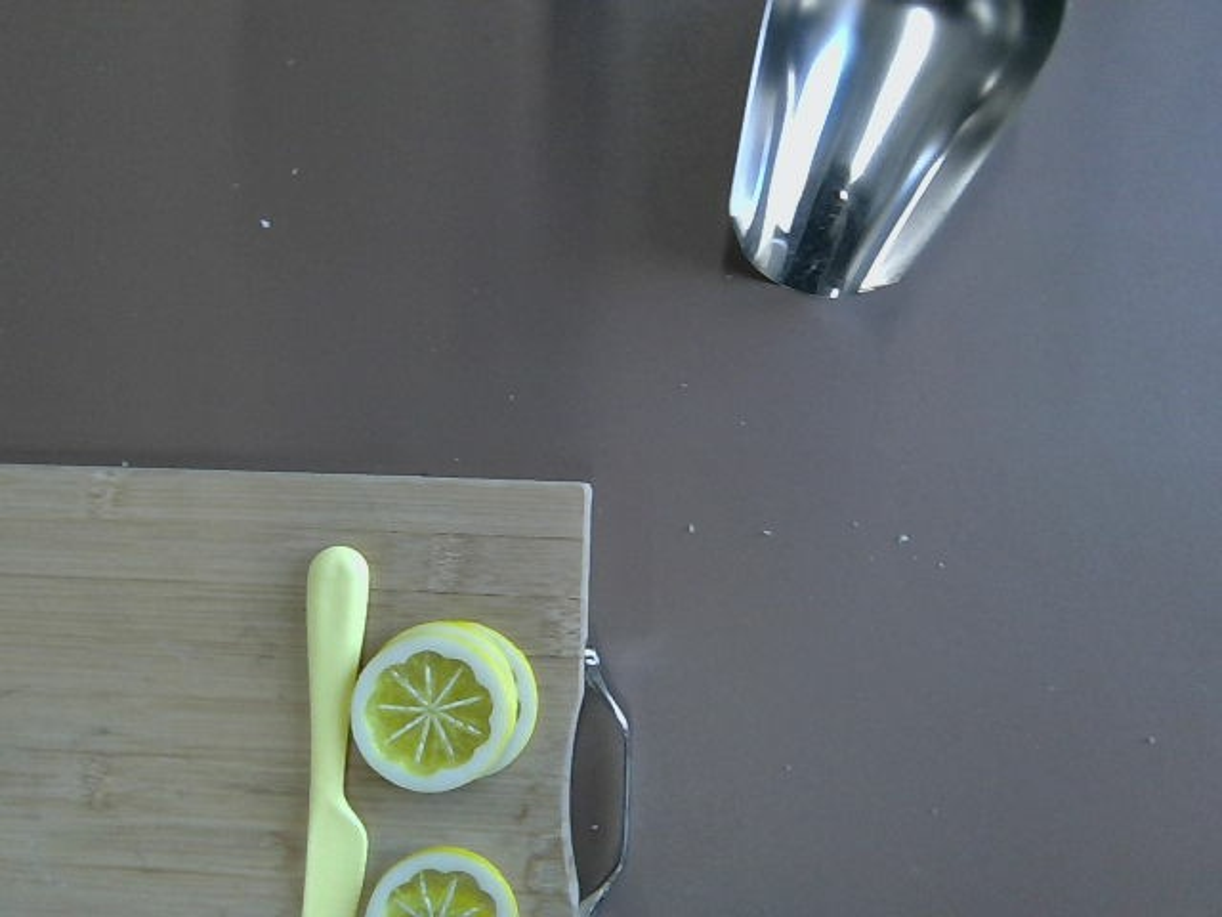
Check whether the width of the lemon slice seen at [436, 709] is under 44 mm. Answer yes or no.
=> No.
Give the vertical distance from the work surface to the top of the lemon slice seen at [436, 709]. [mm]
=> 31 mm.
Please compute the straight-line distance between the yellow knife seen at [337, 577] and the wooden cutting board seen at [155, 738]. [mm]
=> 98 mm.
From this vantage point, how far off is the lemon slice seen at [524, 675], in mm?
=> 327 mm.
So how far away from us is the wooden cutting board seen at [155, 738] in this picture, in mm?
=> 338 mm.
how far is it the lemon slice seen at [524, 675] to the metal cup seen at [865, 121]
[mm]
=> 235 mm.
